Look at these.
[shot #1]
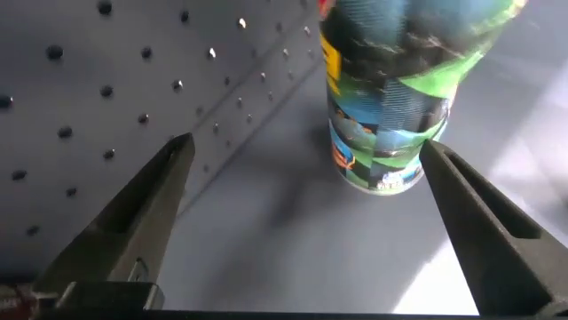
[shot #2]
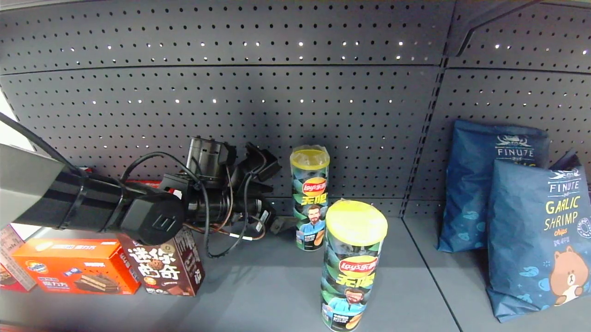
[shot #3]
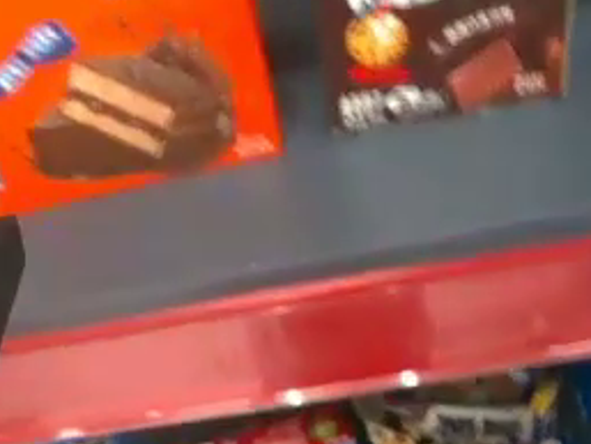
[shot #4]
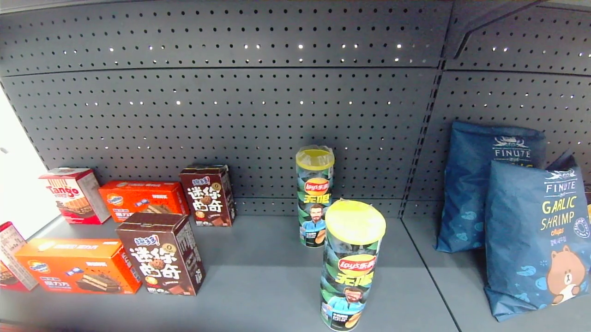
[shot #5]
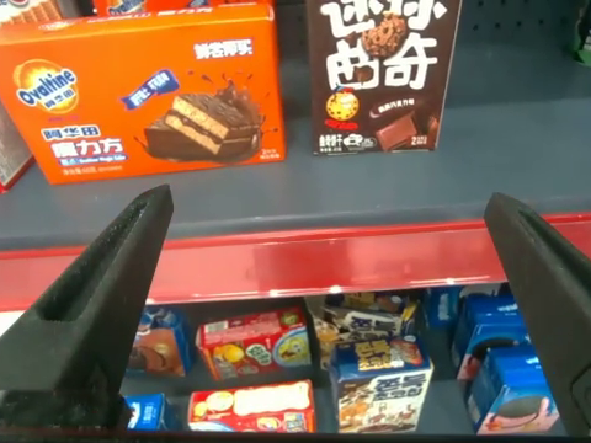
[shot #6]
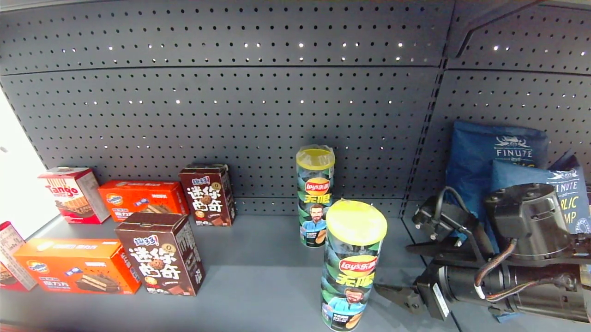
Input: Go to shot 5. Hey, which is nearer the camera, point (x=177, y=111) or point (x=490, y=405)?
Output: point (x=177, y=111)
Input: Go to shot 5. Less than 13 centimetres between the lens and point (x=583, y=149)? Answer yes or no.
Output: no
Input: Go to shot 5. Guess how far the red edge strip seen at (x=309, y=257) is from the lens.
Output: 23.4 centimetres
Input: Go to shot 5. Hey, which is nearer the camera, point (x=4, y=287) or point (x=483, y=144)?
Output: point (x=4, y=287)
